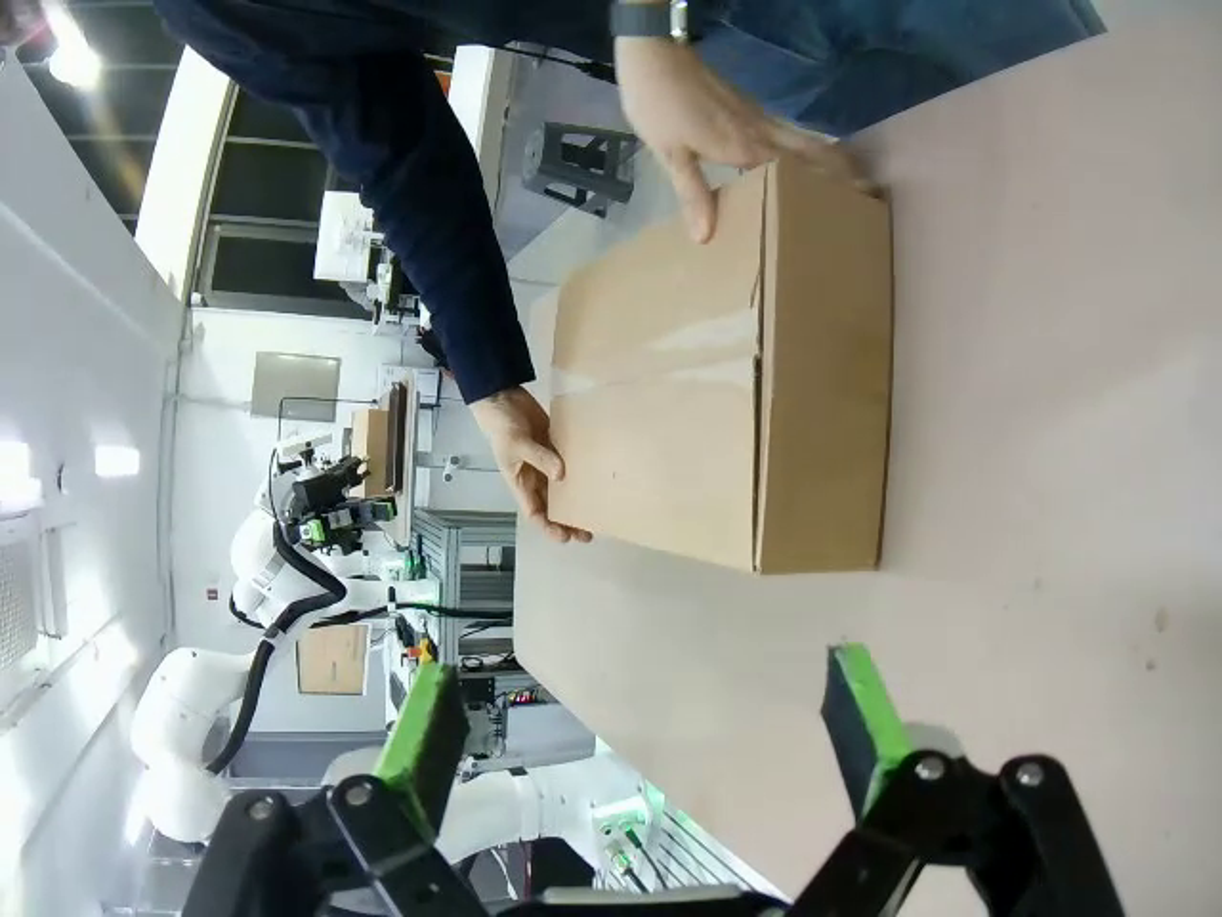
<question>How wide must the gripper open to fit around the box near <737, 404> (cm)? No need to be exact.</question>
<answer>Approx. 23 centimetres.</answer>
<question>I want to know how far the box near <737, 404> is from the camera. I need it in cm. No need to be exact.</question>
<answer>Approx. 39 centimetres.</answer>
